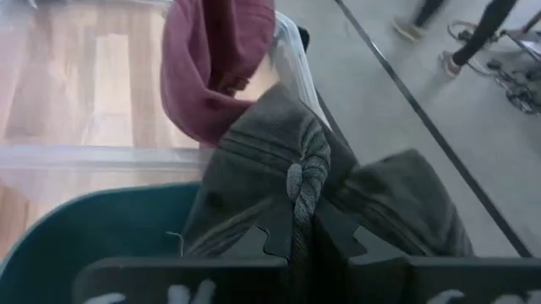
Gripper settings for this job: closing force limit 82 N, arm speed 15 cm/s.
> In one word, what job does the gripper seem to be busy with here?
Sorting
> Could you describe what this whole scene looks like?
A gripper's dark jaws are at the bottom of the view, with a dark grey piece of fabric and a twisted grey cord just in front of them. A teal bin sits at the lower left next to a clear plastic container, which has a maroon cloth draped over its edge. Beyond them is a pale grey floor with a dark line across it, and someone's legs and shoes show at the top right.
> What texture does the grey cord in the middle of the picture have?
It has a twisted, rope-like texture.
> What distance is the spot seen at column 302, row 187 from the camera at? Round it. Use a full sentence.
The z-distance from the camera to the spot seen at column 302, row 187 is 0.1 m.
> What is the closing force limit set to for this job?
It is set to 82 N.
